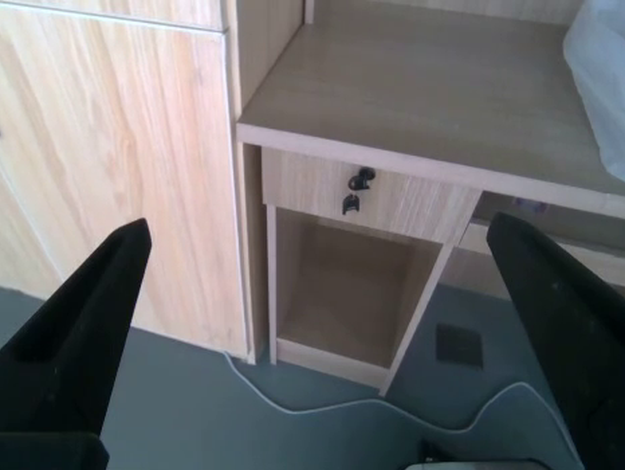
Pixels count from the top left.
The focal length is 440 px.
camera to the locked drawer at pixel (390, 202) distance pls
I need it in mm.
Somewhere near 602 mm.
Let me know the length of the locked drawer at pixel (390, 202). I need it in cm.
close to 28.8 cm
